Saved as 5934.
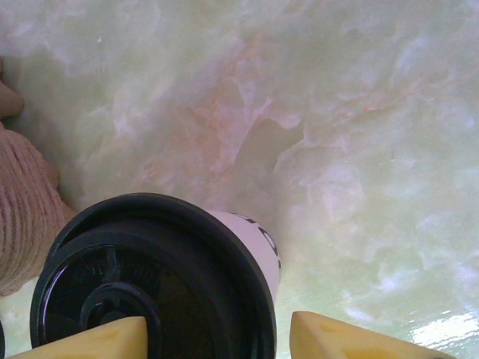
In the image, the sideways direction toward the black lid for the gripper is left.
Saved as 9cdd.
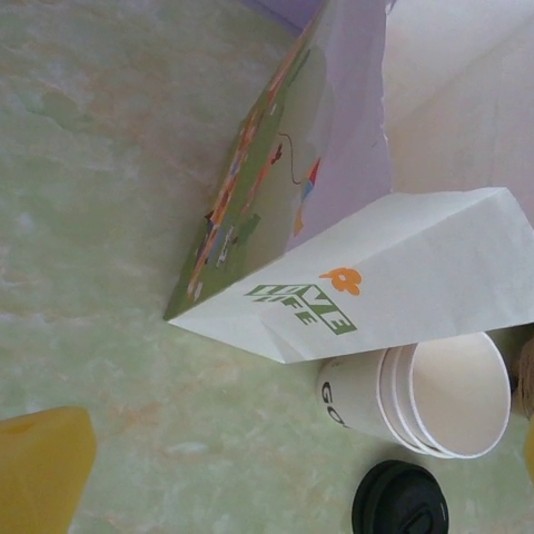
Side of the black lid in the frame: right.
